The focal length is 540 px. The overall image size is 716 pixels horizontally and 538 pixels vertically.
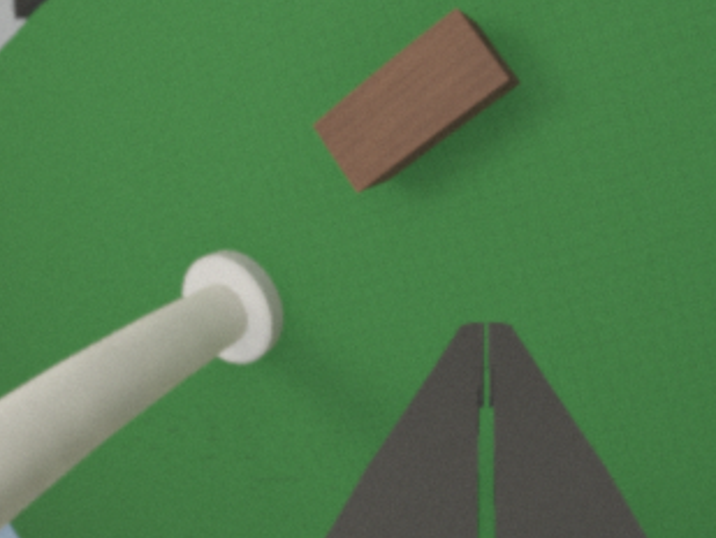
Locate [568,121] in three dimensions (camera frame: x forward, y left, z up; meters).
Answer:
(0.298, -0.126, 0.088)

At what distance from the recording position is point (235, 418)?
0.491 metres

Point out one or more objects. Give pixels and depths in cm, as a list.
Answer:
- block (415, 100): 28.4 cm

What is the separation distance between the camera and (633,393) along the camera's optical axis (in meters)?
0.331

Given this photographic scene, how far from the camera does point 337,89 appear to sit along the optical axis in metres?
0.355

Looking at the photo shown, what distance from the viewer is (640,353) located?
1.053 feet

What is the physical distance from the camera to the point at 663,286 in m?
0.302

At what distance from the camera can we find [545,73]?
29.5 centimetres

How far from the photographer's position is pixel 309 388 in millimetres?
440

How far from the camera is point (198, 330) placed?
0.367m
